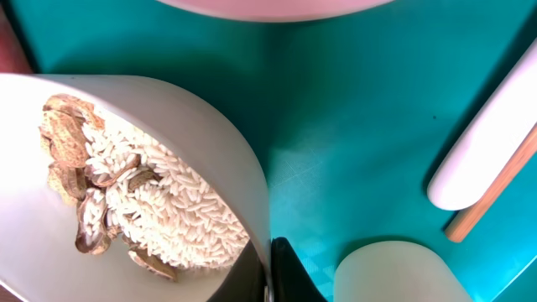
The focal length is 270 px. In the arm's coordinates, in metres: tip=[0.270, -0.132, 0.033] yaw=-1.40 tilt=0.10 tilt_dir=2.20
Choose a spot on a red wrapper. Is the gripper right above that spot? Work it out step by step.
Red wrapper: at (13, 62)
Going straight down, the gripper lands at: (274, 186)
Gap right in the picture ≈ -0.098 m
Gap up in the picture ≈ 0.054 m
Picture right, in the arm's axes = (cos(yaw), sin(yaw)) = (cos(-1.40), sin(-1.40)) = (0.170, -0.985)
Picture up, in the arm's axes = (-sin(yaw), cos(yaw)) = (0.985, 0.170)
Move = gap right × picture right + gap up × picture up = -0.098 × (0.170, -0.985) + 0.054 × (0.985, 0.170) = (0.037, 0.106) m
New position = tip + move = (0.270, -0.132) + (0.037, 0.106) = (0.307, -0.026) m
Length of the move = √(0.037² + 0.106²) = 0.112 m
Lined up (within 0.02 m)? 0.112 ≥ 0.02, so no
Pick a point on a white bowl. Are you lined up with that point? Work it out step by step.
White bowl: at (51, 273)
Going straight down, the gripper lands at: (274, 186)
Gap right in the picture ≈ -0.095 m
Gap up in the picture ≈ -0.030 m
Picture right, in the arm's axes = (cos(yaw), sin(yaw)) = (cos(-1.40), sin(-1.40)) = (0.170, -0.985)
Picture up, in the arm's axes = (-sin(yaw), cos(yaw)) = (0.985, 0.170)
Move = gap right × picture right + gap up × picture up = -0.095 × (0.170, -0.985) + (-0.030) × (0.985, 0.170) = (-0.046, 0.088) m
New position = tip + move = (0.270, -0.132) + (-0.046, 0.088) = (0.224, -0.044) m
Length of the move = √((-0.046)² + 0.088²) = 0.099 m
Lined up (within 0.02 m)? 0.099 ≥ 0.02, so no
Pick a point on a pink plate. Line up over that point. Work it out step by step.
Pink plate: at (282, 13)
Going straight down, the gripper lands at: (274, 186)
Gap right in the picture ≈ 0.002 m
Gap up in the picture ≈ 0.073 m
Picture right, in the arm's axes = (cos(yaw), sin(yaw)) = (cos(-1.40), sin(-1.40)) = (0.170, -0.985)
Picture up, in the arm's axes = (-sin(yaw), cos(yaw)) = (0.985, 0.170)
Move = gap right × picture right + gap up × picture up = 0.002 × (0.170, -0.985) + 0.073 × (0.985, 0.170) = (0.072, 0.010) m
New position = tip + move = (0.270, -0.132) + (0.072, 0.010) = (0.342, -0.122) m
Length of the move = √(0.072² + 0.010²) = 0.073 m
Lined up already (within 0.02 m)? 0.073 ≥ 0.02, so no
